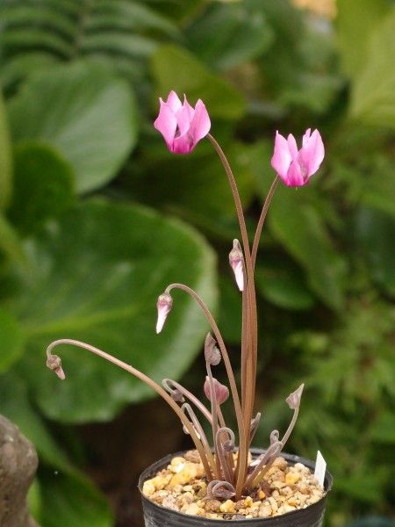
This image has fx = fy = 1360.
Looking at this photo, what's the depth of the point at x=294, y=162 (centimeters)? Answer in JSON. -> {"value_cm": 48.8}
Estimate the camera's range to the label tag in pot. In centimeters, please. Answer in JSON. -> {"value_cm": 55.1}
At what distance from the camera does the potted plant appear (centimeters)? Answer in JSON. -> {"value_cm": 54.1}
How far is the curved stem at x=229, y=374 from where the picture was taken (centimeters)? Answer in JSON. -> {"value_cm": 54.0}
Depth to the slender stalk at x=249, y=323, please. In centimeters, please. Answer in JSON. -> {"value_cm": 52.6}
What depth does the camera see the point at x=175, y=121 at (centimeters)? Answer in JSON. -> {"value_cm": 49.1}
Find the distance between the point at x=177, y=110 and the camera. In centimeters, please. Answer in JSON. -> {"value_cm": 49.2}
